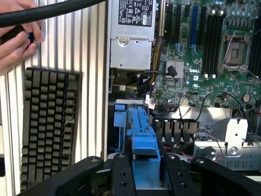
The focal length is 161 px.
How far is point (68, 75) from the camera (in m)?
0.382
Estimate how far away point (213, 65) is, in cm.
40.6
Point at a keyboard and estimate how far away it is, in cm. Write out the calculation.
Position in the image: (49, 122)
Edges: (23, 129), (72, 132)
Size in the image = √((72 - 23)² + (132 - 129)²) = 49 px
Real size ≈ 11.9 cm
Depth = focal length · real size / size in the image = 161 · 11.9 / 49 = 39.1 cm
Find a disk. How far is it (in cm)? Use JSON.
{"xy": [143, 141], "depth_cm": 12.0}
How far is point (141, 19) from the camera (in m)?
0.240
